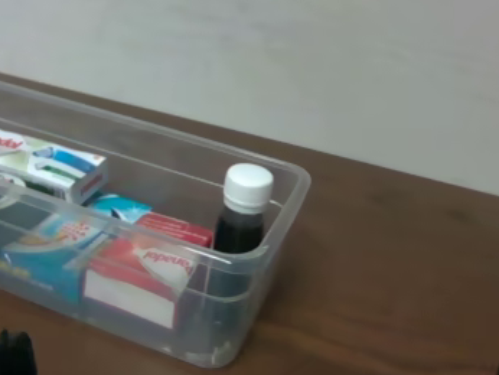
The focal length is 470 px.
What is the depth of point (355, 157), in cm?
61.1
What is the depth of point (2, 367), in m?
0.084
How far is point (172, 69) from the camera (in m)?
0.624
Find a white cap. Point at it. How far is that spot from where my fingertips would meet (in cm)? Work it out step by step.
Where the fingertips would meet: pixel (264, 373), depth ≈ 9.5 cm
White cap: pixel (248, 179), depth ≈ 28.2 cm
Forward = object depth − fingertip depth = 28.2 − 9.5 = 18.7 cm
Right of the fingertips ≈ -1.0 cm
Down from the fingertips ≈ -4.8 cm
Total distance = √(forward² + right² + down²) = √(18.7² + (-1.0)² + (-4.8)²) = 19.3 cm
